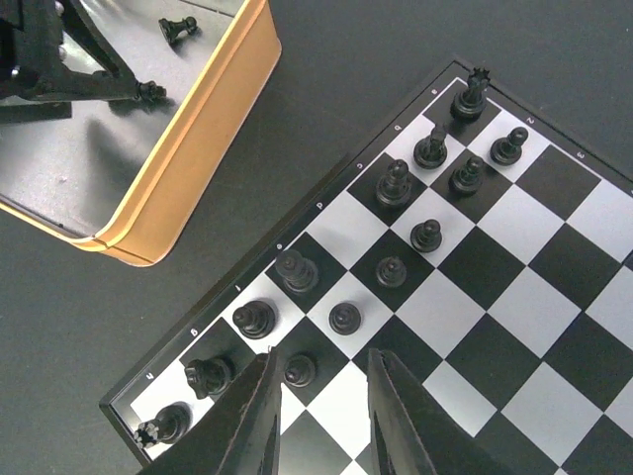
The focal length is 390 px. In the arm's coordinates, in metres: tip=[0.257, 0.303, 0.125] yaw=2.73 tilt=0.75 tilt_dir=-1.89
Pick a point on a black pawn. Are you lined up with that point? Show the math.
Black pawn: pixel (506, 150)
Going straight down, the gripper lands at: (339, 364)
Offset right in the image ~ 0.090 m
Offset up in the image ~ 0.107 m
Image right, in the arm's axes = (cos(yaw), sin(yaw)) = (cos(2.73), sin(2.73)) = (-0.916, 0.400)
Image up, in the arm's axes = (-sin(yaw), cos(yaw)) = (-0.400, -0.916)
Move = offset right * image right + offset up * image up = 0.090 * (-0.916, 0.400) + 0.107 * (-0.400, -0.916) = (-0.125, -0.062) m
Goal = tip + move = (0.257, 0.303) + (-0.125, -0.062) = (0.132, 0.241) m
Length of the move = sqrt((-0.125)**2 + (-0.062)**2) = 0.140 m
Lined up (within 0.02 m)? 0.140 >= 0.02, so no
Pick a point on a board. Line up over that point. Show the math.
Board: pixel (508, 319)
Going straight down, the gripper lands at: (339, 364)
Offset right in the image ~ 0.083 m
Offset up in the image ~ 0.021 m
Image right, in the arm's axes = (cos(yaw), sin(yaw)) = (cos(2.73), sin(2.73)) = (-0.916, 0.400)
Image up, in the arm's axes = (-sin(yaw), cos(yaw)) = (-0.400, -0.916)
Move = offset right * image right + offset up * image up = 0.083 * (-0.916, 0.400) + 0.021 * (-0.400, -0.916) = (-0.084, 0.014) m
Goal = tip + move = (0.257, 0.303) + (-0.084, 0.014) = (0.173, 0.317) m
Length of the move = sqrt((-0.084)**2 + 0.014**2) = 0.085 m
Lined up before moving (within 0.02 m)? 0.085 >= 0.02, so no
